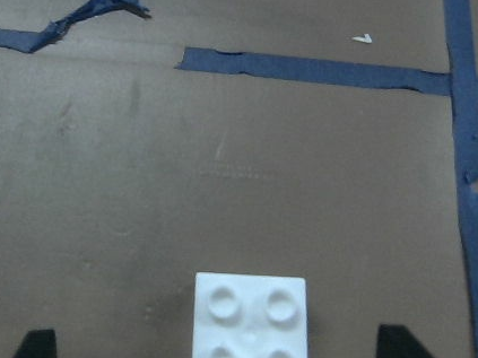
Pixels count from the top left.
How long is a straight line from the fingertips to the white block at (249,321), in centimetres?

1.7

